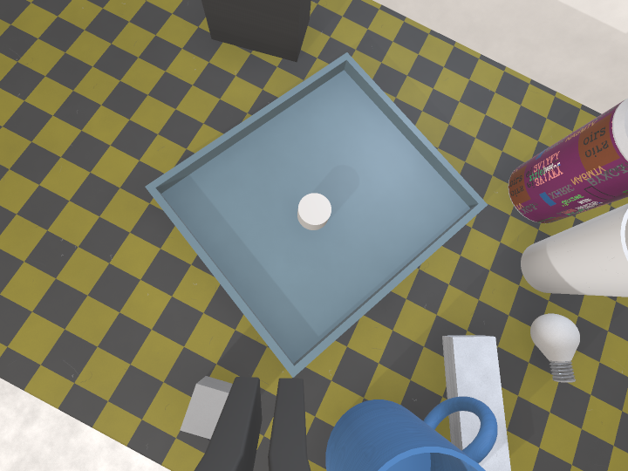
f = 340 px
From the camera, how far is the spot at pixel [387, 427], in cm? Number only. 22.7
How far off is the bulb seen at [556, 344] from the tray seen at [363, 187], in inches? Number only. 8.4
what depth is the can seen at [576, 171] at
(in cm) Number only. 26.8
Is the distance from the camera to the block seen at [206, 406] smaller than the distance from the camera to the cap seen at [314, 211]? yes
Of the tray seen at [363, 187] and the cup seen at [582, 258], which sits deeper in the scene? tray
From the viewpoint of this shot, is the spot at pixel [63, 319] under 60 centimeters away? yes
